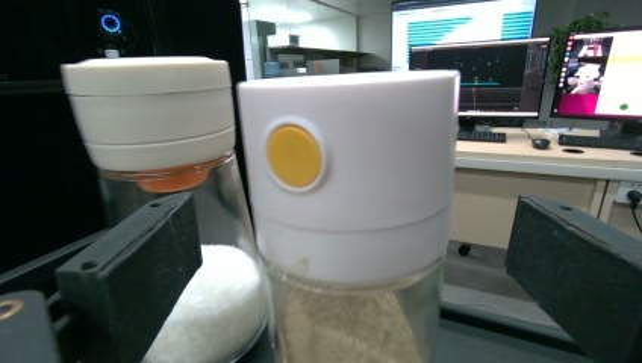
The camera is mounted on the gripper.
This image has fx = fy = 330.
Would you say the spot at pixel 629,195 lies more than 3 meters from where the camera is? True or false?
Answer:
False
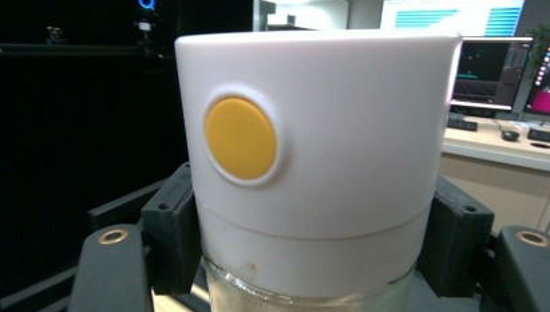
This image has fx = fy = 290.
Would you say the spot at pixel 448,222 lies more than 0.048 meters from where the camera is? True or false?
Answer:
True
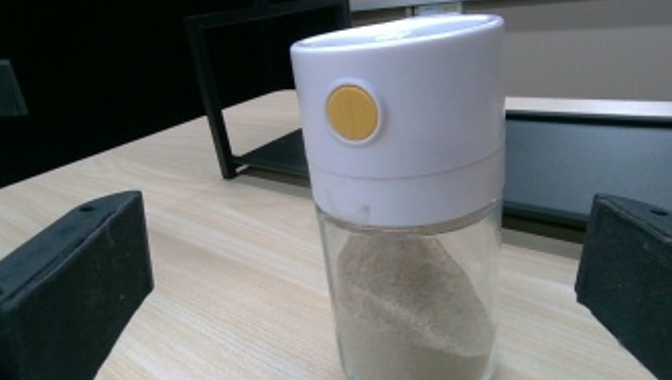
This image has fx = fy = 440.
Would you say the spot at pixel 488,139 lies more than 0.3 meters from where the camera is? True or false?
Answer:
False
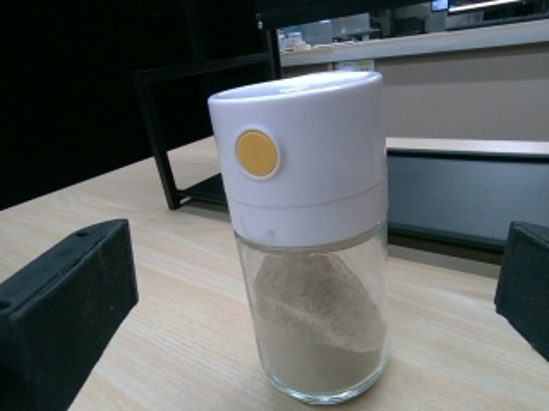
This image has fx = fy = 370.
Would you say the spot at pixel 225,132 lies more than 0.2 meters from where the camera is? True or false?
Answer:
False
